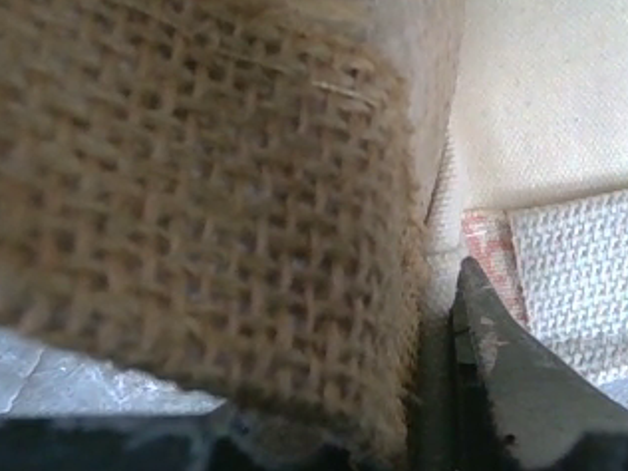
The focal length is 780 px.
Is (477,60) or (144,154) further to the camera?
(477,60)

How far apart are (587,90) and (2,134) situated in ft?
0.335

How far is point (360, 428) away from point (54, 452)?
2.8cm

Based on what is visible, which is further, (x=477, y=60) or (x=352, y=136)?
(x=477, y=60)

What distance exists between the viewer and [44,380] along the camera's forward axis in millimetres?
246

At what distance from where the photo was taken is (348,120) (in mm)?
60

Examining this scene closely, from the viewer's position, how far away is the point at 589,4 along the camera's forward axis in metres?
0.112

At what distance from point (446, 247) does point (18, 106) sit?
0.086 meters

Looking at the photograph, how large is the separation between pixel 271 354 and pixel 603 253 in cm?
10.1

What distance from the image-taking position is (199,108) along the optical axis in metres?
0.053

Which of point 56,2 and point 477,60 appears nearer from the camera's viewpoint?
point 56,2

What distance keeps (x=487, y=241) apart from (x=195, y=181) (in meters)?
0.100

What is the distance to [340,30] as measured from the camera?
61 millimetres

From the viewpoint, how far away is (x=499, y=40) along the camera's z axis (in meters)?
0.119

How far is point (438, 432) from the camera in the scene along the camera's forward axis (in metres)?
0.094

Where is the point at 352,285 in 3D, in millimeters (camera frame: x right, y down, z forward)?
(3, 4, 59)

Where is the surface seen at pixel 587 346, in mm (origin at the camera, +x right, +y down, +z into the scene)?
(51, 21, 142)

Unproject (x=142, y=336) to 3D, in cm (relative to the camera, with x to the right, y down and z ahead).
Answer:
(-1.0, 0.6, 4.7)

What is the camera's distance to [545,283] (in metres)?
0.142

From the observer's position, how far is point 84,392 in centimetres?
24.6

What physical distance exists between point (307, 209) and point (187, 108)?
1.1cm
